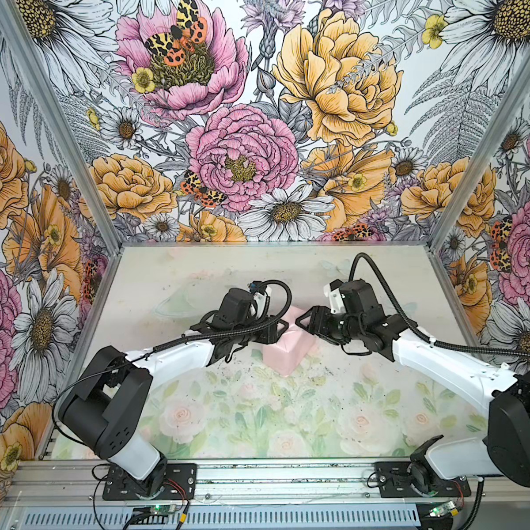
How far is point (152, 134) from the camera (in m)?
0.970
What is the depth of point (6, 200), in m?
0.749
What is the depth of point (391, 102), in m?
0.909
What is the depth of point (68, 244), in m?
0.988
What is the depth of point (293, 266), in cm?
121.3
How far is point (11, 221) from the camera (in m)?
0.759
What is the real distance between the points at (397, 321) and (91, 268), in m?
0.974
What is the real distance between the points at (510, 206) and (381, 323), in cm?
59.9
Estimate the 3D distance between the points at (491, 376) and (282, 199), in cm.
81.8
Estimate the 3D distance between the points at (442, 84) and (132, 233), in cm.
108.9
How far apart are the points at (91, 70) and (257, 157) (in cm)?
47.9
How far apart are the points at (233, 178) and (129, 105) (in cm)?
35.0
